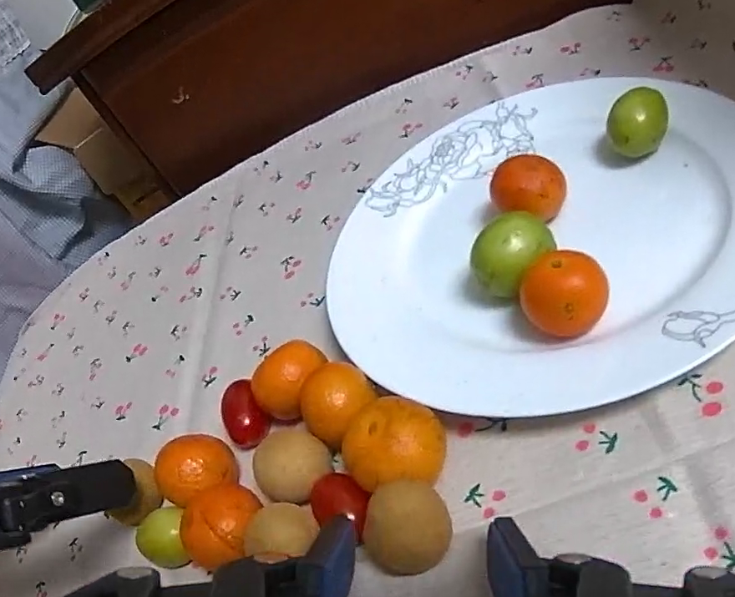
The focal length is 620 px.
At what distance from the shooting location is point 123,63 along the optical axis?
1.404 feet

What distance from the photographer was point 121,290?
42.7 centimetres

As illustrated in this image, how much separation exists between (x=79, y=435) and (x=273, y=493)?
181 mm

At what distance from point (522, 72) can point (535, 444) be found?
0.849 feet

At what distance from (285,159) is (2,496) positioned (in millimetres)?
306

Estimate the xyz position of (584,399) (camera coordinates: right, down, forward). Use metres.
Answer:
(0.065, 0.030, 0.178)

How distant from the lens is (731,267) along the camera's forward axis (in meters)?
0.187

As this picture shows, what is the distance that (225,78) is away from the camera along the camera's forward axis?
439 millimetres

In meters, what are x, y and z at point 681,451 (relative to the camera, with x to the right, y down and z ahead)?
(0.092, 0.043, 0.162)

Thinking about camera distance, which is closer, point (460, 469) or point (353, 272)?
point (460, 469)

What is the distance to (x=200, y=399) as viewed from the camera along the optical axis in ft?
0.960

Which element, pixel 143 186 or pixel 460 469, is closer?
pixel 460 469

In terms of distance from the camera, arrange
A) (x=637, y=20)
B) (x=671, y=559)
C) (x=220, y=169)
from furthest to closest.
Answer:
(x=220, y=169) > (x=637, y=20) > (x=671, y=559)

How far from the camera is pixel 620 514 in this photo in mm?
158

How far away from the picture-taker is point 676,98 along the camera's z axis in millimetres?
261

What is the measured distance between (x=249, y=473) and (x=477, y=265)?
4.83 inches

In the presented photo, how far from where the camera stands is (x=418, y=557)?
166 mm

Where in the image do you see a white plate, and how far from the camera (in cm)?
(717, 216), 21.1 cm
